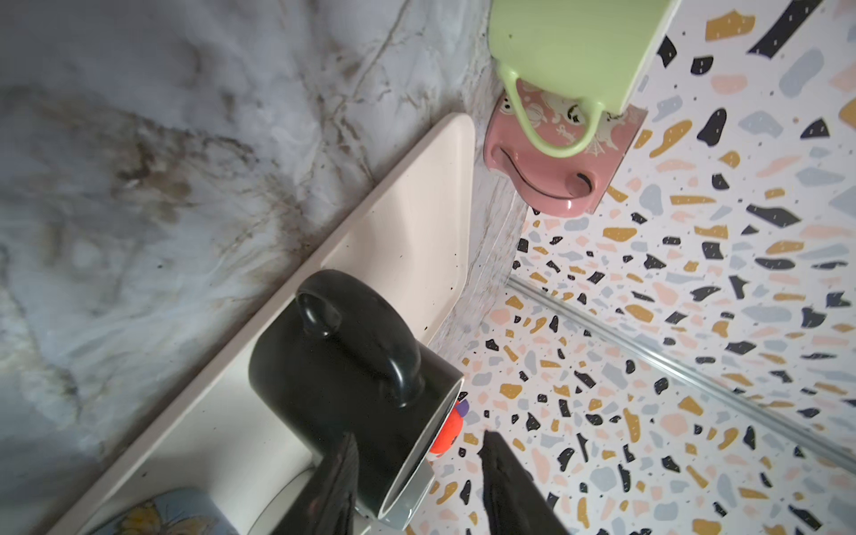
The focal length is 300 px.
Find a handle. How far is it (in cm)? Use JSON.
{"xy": [346, 313], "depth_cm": 12.2}
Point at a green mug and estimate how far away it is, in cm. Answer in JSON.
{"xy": [581, 47], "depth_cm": 17.8}
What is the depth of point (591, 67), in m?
0.18
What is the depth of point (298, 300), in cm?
14.1
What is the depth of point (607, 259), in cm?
68.9
